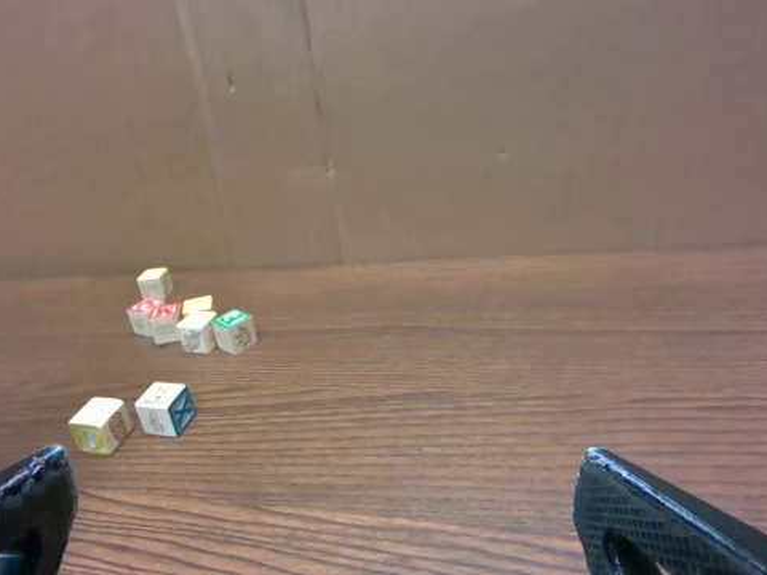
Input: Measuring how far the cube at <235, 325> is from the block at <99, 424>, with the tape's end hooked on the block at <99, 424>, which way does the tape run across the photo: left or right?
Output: Right.
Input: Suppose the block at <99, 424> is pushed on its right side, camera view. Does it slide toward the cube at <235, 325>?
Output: No.
